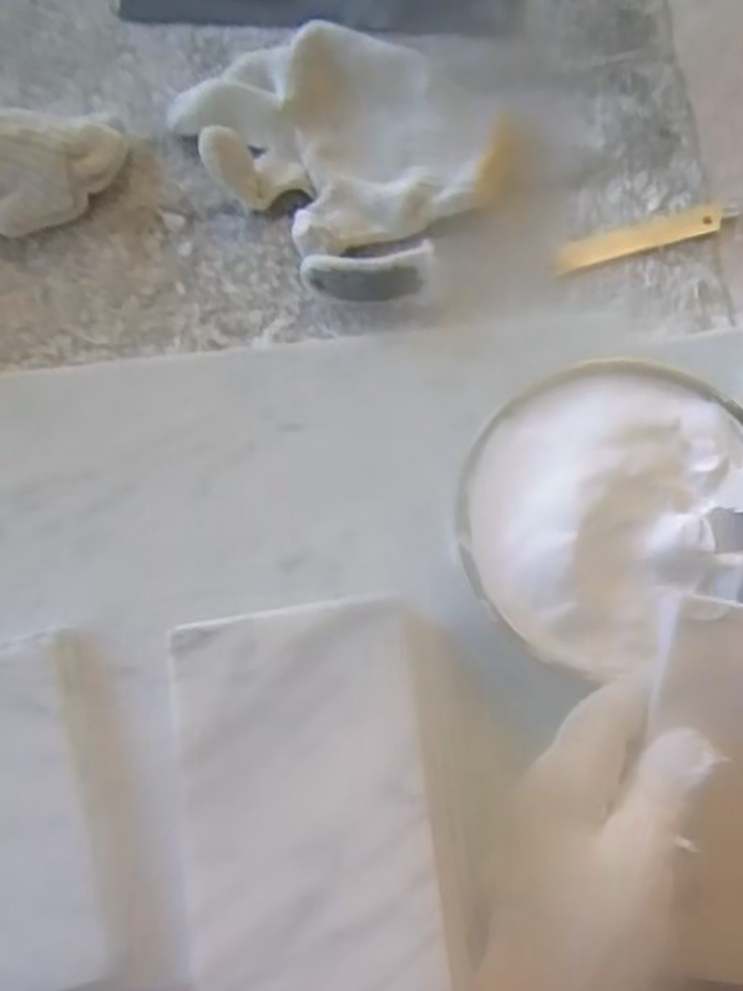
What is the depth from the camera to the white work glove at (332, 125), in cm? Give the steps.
Opposite edges: (166, 119), (500, 116)
Real size parallel to the image plane ~ 17.8 cm
Size in the image = sqrt((500 - 166)**2 + (119 - 116)**2) = 334 px
Focal length ~ 870 px
Distance from the camera = focal length * real size / size in the image = 870 * 17.8 / 334 = 46.4 cm
